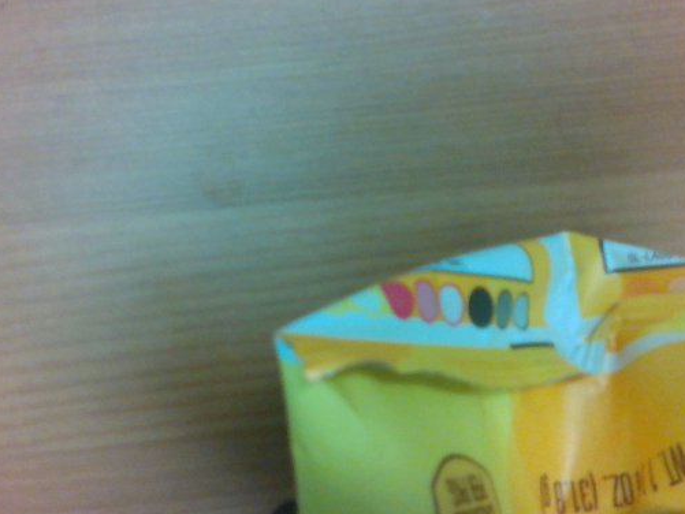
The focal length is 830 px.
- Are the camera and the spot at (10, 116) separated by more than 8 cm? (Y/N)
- Y
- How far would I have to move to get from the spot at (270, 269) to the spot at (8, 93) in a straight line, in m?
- Roughly 0.049 m.
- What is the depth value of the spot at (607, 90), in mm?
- The spot at (607, 90) sits about 132 mm away.
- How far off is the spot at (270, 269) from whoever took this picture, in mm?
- It's 134 mm away.
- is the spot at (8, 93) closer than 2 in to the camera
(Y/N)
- N
